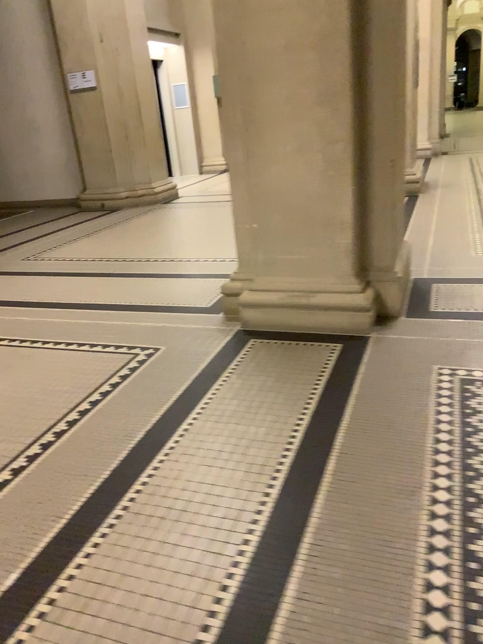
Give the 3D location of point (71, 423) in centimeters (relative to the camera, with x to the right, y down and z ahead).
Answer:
(-70, 41, 221)

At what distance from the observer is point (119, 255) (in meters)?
4.83

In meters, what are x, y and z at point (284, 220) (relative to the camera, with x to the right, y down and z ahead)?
(0.22, -0.53, 2.77)

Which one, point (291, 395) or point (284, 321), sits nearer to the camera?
point (291, 395)

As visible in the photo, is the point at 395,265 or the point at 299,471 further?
the point at 395,265

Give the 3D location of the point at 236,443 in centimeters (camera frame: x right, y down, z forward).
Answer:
(-2, 44, 195)

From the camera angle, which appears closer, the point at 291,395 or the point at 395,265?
the point at 291,395

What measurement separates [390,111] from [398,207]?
0.49 metres

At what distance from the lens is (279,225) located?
2793mm

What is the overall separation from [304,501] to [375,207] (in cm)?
164

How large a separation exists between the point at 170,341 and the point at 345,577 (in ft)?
5.77

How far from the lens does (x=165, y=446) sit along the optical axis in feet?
6.52

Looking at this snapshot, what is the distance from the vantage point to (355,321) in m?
2.76

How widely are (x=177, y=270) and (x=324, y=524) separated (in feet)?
9.58

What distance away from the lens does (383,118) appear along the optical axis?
8.35 feet

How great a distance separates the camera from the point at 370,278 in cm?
289

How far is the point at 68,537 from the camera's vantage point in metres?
1.59

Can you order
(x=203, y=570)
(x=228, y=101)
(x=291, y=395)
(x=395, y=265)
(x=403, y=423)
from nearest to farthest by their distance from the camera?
(x=203, y=570)
(x=403, y=423)
(x=291, y=395)
(x=228, y=101)
(x=395, y=265)

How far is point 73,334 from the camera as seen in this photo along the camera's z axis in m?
3.15

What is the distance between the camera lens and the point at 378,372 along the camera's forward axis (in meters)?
2.36

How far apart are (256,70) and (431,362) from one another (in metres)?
1.58

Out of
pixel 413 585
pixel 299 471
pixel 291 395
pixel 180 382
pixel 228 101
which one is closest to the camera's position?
pixel 413 585

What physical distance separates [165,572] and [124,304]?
2.36m
